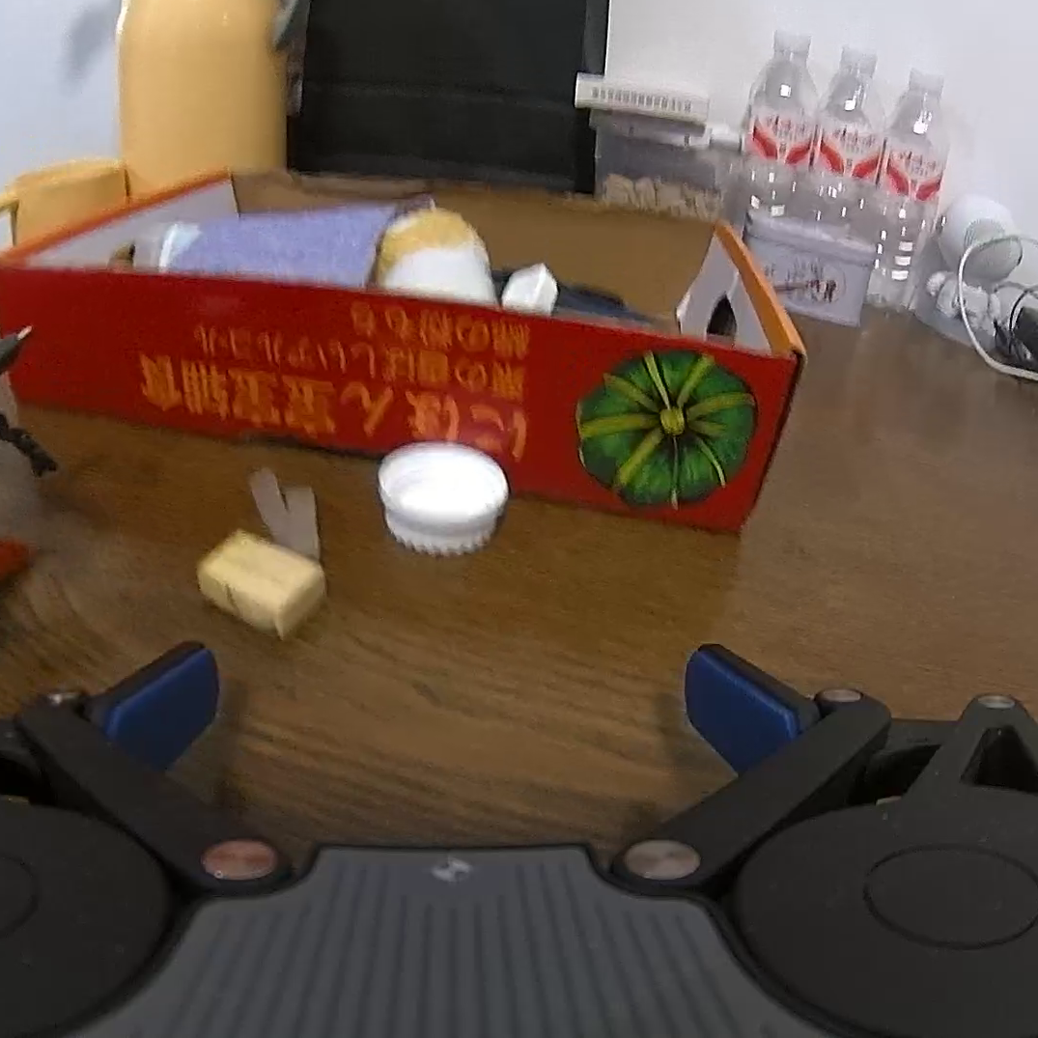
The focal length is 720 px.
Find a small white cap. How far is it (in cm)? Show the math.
Position in the image: (444, 495)
Opposite edges: (381, 499), (507, 499)
Span in the image = 507 - 381 = 126 px
Physical span ≈ 3.9 cm
Depth = focal length · physical span / span in the image = 720 · 3.9 / 126 = 22.3 cm
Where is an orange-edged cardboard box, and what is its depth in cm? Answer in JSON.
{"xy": [664, 421], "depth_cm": 22.4}
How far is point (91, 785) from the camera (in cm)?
6.4
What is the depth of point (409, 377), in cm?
23.8
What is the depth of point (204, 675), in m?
0.122
